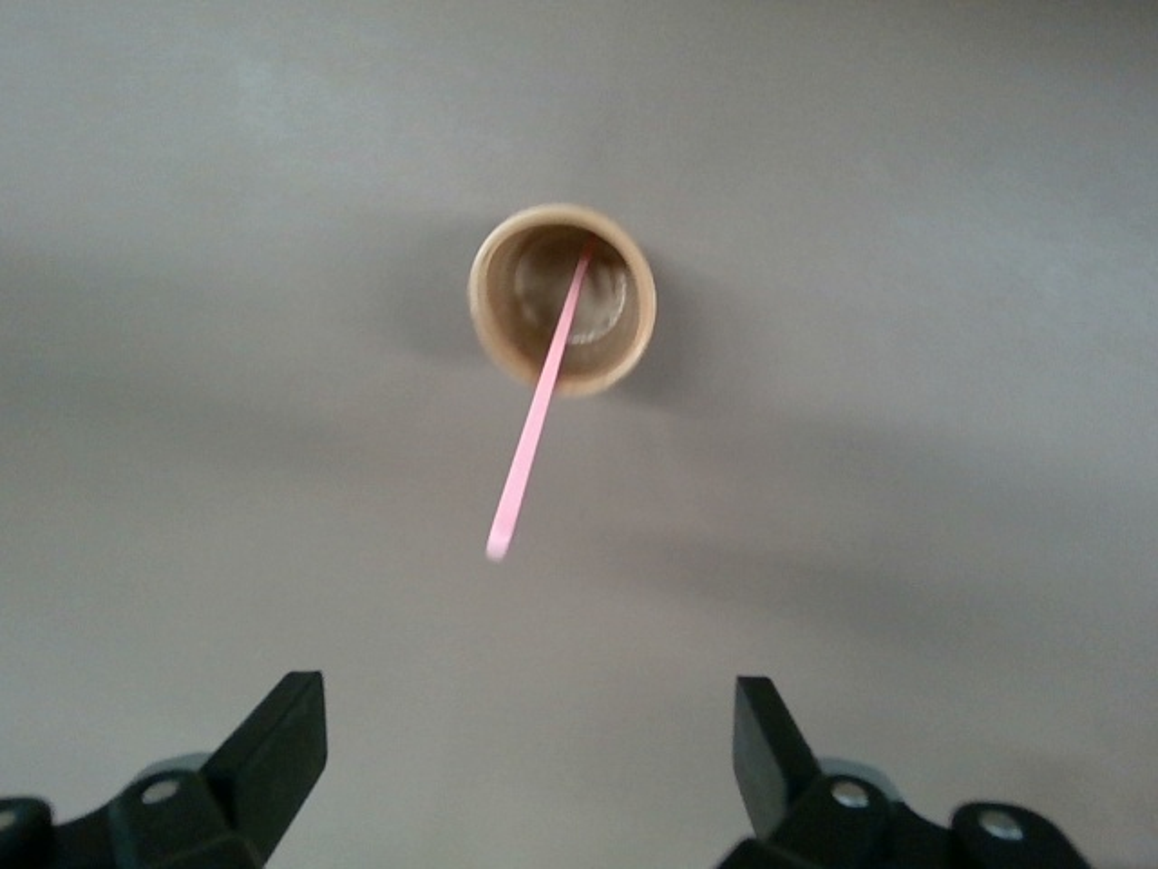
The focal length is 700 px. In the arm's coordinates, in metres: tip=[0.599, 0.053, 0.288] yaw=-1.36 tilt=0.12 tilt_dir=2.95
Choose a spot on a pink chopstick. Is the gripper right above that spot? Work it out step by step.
Pink chopstick: at (503, 533)
Going straight down, the gripper lands at: (583, 428)
Gap right in the picture: about -0.022 m
Gap up in the picture: about 0.004 m
Picture right, in the arm's axes = (cos(yaw), sin(yaw)) = (cos(-1.36), sin(-1.36)) = (0.209, -0.978)
Picture up, in the arm's axes = (-sin(yaw), cos(yaw)) = (0.978, 0.209)
Move = gap right * picture right + gap up * picture up = -0.022 * (0.209, -0.978) + 0.004 * (0.978, 0.209) = (-0.001, 0.022) m
New position = tip + move = (0.599, 0.053) + (-0.001, 0.022) = (0.598, 0.075) m
Length of the move = sqrt((-0.001)^2 + 0.022^2) = 0.022 m
Lined up (within 0.02 m)? 0.022 >= 0.02, so no
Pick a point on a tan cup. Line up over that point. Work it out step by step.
Tan cup: at (605, 315)
Going straight down, the gripper lands at: (583, 428)
Gap right in the picture: about 0.014 m
Gap up in the picture: about 0.072 m
Picture right, in the arm's axes = (cos(yaw), sin(yaw)) = (cos(-1.36), sin(-1.36)) = (0.209, -0.978)
Picture up, in the arm's axes = (-sin(yaw), cos(yaw)) = (0.978, 0.209)
Move = gap right * picture right + gap up * picture up = 0.014 * (0.209, -0.978) + 0.072 * (0.978, 0.209) = (0.073, 0.001) m
New position = tip + move = (0.599, 0.053) + (0.073, 0.001) = (0.672, 0.054) m
Length of the move = sqrt(0.073^2 + 0.001^2) = 0.073 m
Lined up before the move (within 0.02 m)? 0.073 >= 0.02, so no
